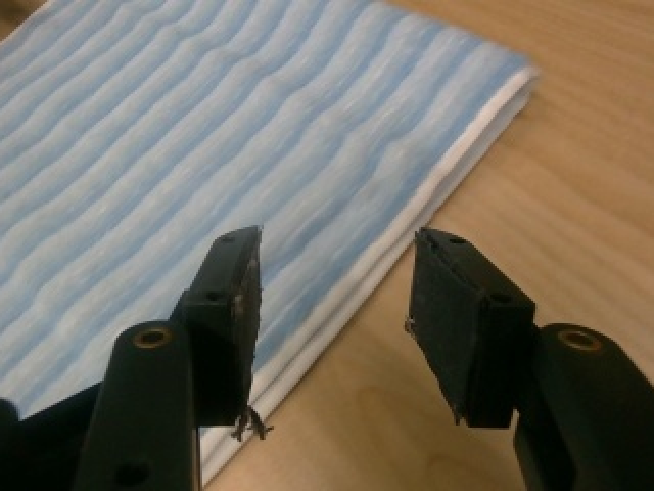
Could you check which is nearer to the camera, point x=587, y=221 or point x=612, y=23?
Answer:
Looks like point x=587, y=221.
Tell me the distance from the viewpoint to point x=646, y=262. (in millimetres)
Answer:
Maybe 165 millimeters.
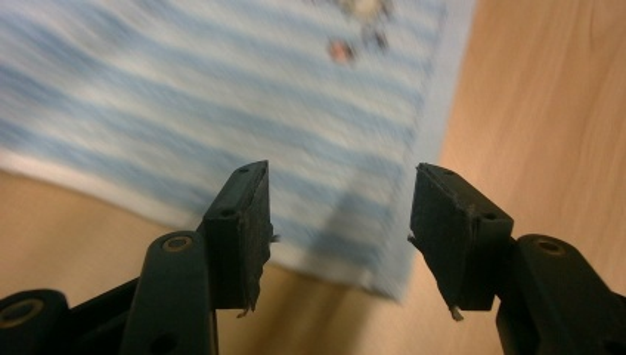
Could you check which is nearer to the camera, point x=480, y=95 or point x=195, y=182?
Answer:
Looks like point x=195, y=182.
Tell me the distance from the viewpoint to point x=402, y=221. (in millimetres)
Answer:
Maybe 133 millimeters.
